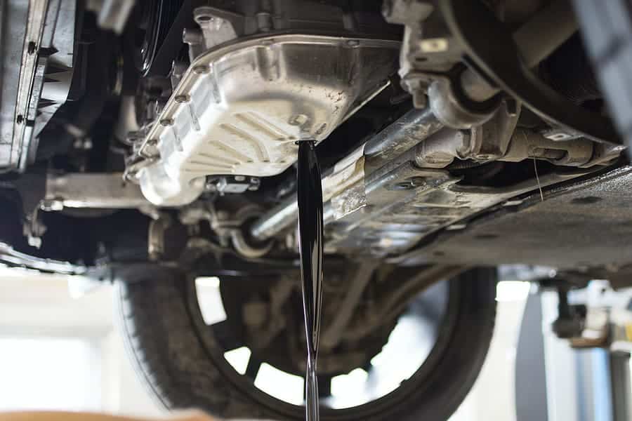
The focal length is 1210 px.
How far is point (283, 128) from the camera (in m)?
1.465
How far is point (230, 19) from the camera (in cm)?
131.7
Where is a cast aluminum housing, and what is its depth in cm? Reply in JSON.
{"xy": [258, 107], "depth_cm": 138.0}
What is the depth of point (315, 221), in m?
1.579
